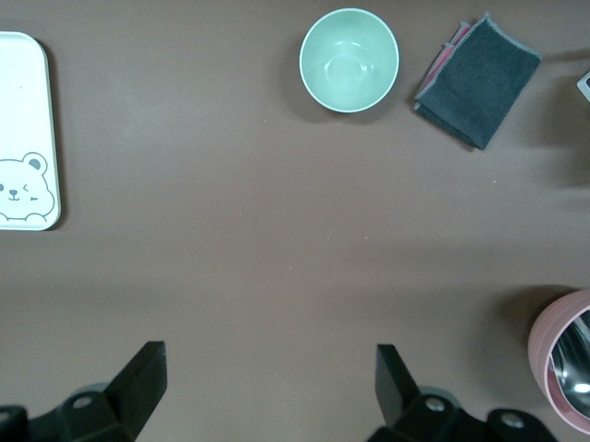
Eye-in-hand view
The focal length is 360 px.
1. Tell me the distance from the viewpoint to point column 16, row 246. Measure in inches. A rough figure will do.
21 inches, roughly.
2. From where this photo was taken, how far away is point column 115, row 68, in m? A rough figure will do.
I'd estimate 0.48 metres.
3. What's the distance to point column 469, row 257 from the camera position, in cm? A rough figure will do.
About 52 centimetres from the camera.
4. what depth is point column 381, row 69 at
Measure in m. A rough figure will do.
Depth: 0.45 metres.
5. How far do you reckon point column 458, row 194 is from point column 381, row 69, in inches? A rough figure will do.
About 8 inches apart.
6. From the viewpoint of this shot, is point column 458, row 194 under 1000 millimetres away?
Yep
